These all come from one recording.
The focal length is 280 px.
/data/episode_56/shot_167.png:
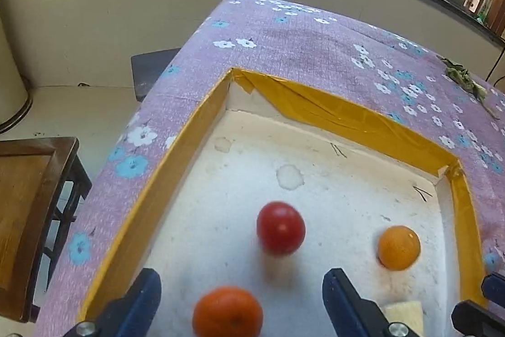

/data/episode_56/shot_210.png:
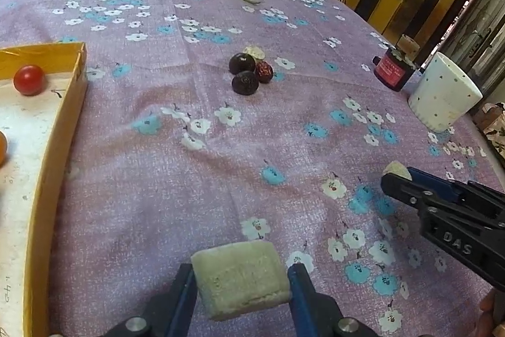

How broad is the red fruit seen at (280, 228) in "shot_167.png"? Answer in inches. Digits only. 1.1
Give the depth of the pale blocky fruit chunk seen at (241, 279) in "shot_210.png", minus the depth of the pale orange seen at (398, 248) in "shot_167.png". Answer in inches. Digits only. -2.3
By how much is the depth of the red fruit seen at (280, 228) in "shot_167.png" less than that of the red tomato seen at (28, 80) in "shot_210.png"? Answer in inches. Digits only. 1.0
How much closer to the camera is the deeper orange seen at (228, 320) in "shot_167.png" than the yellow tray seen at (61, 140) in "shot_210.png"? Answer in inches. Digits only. 1.5
